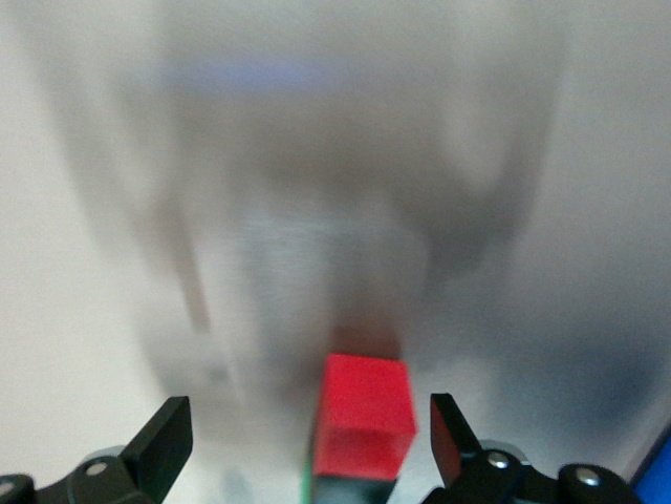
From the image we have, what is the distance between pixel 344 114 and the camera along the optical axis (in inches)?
5.23

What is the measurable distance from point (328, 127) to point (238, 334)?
3.97 inches

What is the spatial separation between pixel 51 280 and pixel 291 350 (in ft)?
0.341

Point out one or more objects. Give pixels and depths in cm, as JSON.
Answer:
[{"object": "red cube", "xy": [362, 417], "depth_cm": 16.2}]

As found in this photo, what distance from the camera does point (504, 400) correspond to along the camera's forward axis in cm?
21.6

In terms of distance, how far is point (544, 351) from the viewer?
197 mm

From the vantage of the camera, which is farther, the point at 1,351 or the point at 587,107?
the point at 1,351

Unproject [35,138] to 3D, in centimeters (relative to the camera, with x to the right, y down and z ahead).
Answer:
(-10.0, -3.8, 13.3)

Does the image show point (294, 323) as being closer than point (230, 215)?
No

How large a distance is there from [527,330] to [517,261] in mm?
41

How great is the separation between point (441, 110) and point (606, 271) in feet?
0.343

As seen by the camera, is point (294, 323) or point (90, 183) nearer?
point (90, 183)

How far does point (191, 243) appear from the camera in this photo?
0.157m

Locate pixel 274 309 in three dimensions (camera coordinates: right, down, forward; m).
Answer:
(-0.028, 0.024, 0.176)

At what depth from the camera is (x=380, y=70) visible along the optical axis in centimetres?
12.6

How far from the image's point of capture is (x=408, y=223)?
15.6cm

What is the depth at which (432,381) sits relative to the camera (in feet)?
0.673

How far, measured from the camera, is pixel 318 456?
176 mm
